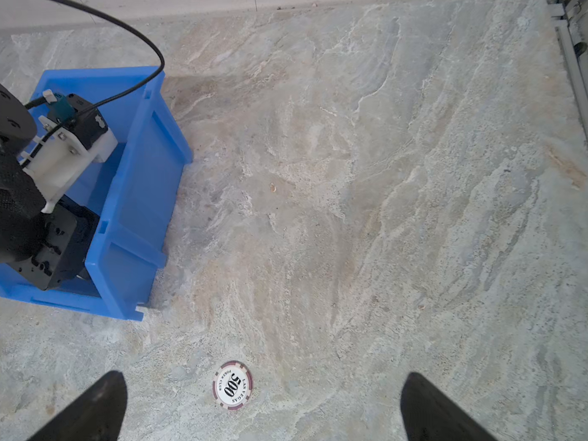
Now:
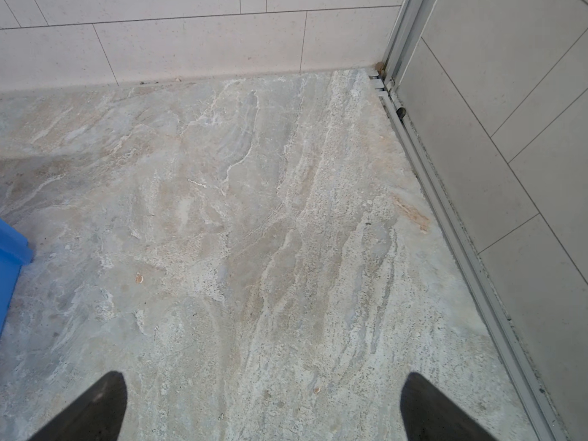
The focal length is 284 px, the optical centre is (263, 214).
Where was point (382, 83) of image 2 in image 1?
[563, 10]
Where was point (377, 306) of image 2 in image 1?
[499, 252]
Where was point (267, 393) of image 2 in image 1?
[375, 298]
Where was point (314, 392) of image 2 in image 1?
[419, 308]
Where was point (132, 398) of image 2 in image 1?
[264, 275]
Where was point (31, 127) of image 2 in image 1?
[186, 49]
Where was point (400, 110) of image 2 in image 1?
[579, 45]
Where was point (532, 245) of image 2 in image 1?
out of view
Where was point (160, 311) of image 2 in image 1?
[290, 216]
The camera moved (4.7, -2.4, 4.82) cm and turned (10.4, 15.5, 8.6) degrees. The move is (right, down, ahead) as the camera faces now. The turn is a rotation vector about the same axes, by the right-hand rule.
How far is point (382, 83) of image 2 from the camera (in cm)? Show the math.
In image 1: (563, 10)
Lens distortion: small, but non-square pixels can throw off triangulation
Depth ≈ 48.1 cm
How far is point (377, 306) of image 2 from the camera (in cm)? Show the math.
In image 1: (499, 252)
Lens distortion: small, but non-square pixels can throw off triangulation
Depth ≈ 28.2 cm
